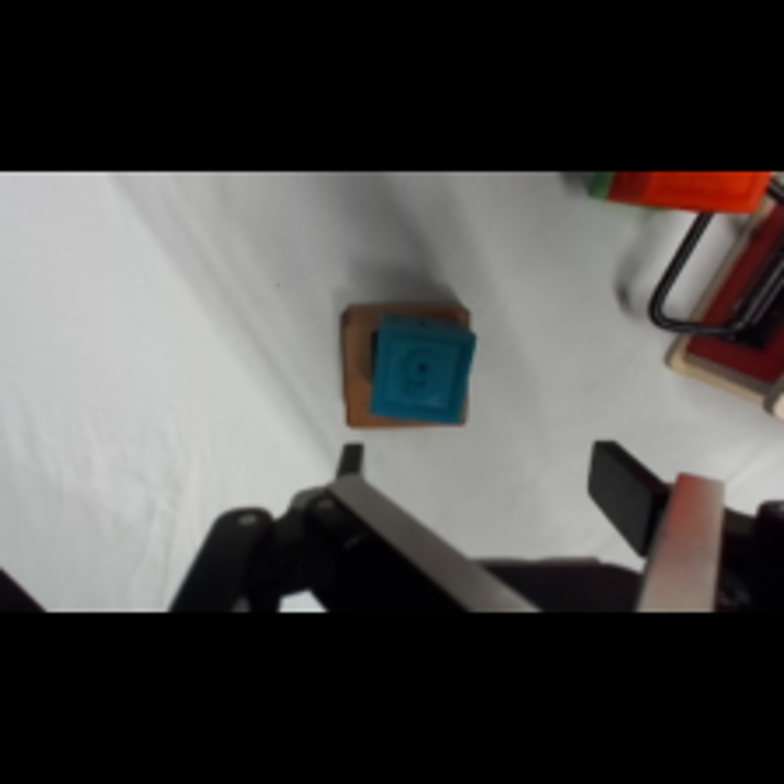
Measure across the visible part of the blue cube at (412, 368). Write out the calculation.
Actual span ≈ 5.6 cm
Opposite edges: (377, 365), (468, 375)
Span in pixels = √((468 − 377)² + (375 − 365)²) = 92 px
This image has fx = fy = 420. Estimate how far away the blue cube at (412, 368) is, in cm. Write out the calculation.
Depth = focal length × actual span ÷ span in pixels = 420 × 5.6 ÷ 92 = 25.6 cm
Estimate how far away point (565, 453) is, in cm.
36.5
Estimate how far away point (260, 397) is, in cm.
34.7
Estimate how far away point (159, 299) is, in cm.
32.2
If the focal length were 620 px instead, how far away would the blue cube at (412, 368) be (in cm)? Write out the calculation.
Depth = focal length × actual span ÷ span in pixels = 620 × 5.6 ÷ 92 = 37.7 cm
